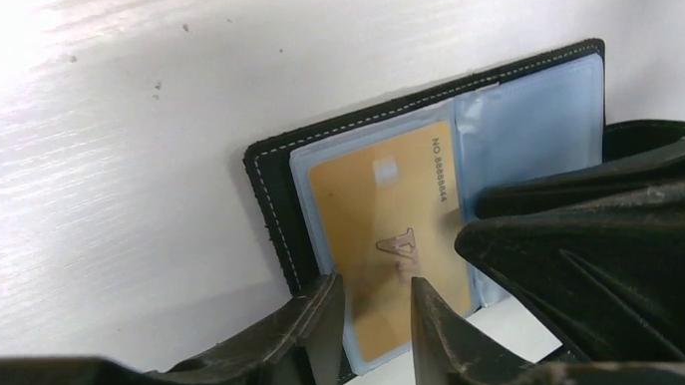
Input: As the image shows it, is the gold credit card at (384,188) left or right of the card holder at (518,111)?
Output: left
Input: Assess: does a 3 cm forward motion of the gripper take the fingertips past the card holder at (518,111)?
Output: no
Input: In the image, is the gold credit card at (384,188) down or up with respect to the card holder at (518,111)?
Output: down
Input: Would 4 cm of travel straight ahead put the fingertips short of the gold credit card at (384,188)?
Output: no
